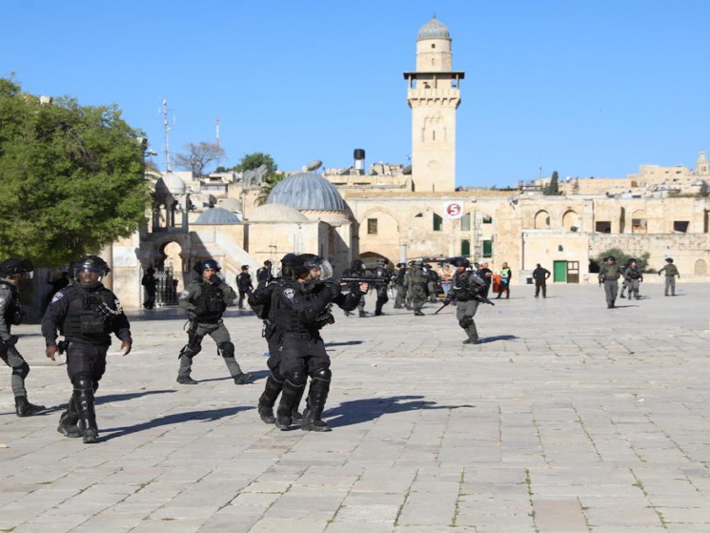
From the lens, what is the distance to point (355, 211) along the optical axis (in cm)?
7864

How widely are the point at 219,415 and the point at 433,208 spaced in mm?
69102

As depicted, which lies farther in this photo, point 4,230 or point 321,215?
point 321,215

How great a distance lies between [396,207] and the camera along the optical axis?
257 ft

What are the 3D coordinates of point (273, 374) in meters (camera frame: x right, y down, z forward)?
(-0.65, 0.87, 8.83)

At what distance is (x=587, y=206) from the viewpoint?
3058 inches

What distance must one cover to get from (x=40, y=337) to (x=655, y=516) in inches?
647

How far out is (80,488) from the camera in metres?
6.34

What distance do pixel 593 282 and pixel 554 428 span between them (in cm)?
5756

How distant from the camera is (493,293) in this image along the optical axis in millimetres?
45767

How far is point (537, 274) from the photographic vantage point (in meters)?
38.6

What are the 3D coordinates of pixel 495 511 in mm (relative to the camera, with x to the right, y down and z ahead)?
(725, 1268, 5670)

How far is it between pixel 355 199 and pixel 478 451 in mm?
71455

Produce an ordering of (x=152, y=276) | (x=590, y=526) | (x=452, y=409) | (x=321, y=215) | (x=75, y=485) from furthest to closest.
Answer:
(x=321, y=215) > (x=152, y=276) > (x=452, y=409) > (x=75, y=485) > (x=590, y=526)

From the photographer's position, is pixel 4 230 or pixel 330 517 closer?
pixel 330 517

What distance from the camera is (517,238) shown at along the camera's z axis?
76842mm

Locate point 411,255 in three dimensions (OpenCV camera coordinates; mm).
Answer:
(4034, -821, 78522)

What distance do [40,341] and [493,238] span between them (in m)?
60.3

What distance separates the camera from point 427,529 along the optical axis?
5.29m

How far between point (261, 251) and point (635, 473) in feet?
151

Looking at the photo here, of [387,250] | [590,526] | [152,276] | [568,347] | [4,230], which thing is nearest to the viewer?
[590,526]

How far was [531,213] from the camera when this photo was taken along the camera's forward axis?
77.5 m

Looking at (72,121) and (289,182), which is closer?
(72,121)
